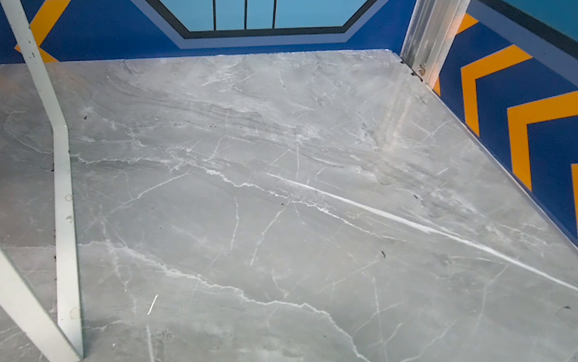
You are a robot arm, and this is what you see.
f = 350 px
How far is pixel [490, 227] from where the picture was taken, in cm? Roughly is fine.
Maybe 27 cm.
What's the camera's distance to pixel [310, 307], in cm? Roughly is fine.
Pixel [310, 307] sits about 21 cm away.
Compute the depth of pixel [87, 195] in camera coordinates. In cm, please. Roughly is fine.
Around 24 cm.
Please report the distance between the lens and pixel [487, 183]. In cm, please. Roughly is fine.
Roughly 30 cm from the viewpoint.
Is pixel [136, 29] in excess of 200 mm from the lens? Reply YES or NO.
YES
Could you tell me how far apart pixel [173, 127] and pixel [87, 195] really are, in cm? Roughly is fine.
It comes to 10 cm.
